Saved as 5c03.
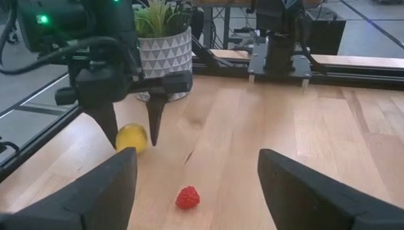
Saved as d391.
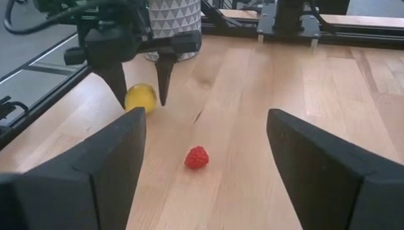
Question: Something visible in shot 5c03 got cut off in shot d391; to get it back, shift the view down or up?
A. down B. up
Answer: B.

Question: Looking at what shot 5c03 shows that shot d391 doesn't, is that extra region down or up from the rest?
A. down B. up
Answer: B.

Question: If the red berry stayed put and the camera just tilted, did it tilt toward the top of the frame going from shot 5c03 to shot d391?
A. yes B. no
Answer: B.

